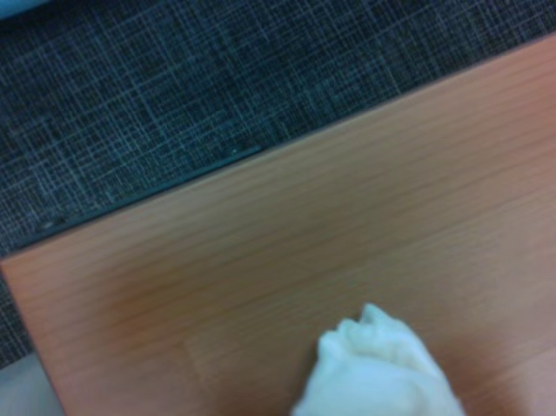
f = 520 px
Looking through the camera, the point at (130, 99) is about 22.4 inches away.
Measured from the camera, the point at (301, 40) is 22.4 inches away.
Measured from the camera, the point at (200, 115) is 22.7 inches away.
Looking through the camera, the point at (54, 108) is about 22.3 inches away.
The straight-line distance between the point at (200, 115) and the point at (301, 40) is 5.4 inches.
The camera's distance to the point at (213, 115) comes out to 22.8 inches.
